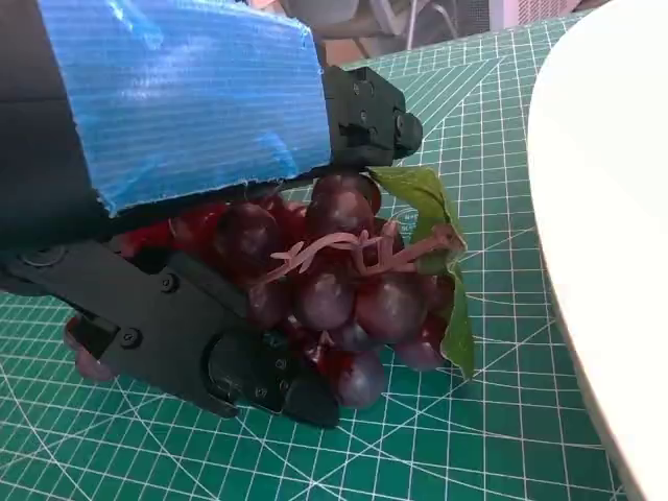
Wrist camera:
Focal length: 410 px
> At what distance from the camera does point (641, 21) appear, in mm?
Approximately 137 mm.
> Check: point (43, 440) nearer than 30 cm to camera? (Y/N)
Y.
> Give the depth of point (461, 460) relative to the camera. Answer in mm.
Approximately 110 mm.
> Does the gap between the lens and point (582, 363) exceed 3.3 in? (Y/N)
N.
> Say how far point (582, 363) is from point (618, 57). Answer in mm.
Approximately 118 mm.
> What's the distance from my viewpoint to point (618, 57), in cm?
Approximately 13.1 cm.
